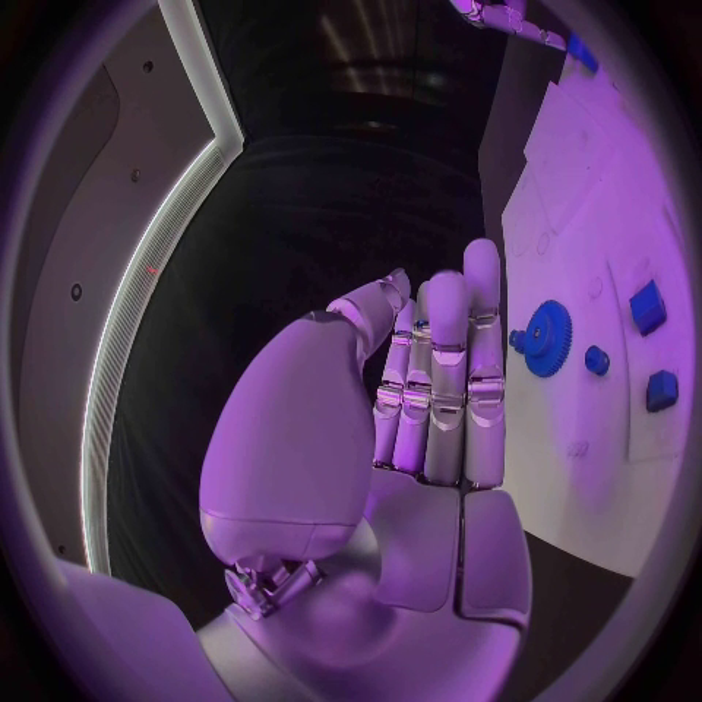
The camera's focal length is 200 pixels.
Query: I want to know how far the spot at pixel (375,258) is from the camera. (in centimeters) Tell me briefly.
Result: Looks like 72.9 cm.
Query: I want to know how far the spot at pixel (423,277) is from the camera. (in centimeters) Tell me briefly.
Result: Looks like 69.2 cm.
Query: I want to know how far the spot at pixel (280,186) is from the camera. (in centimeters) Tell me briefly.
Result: Looks like 89.2 cm.
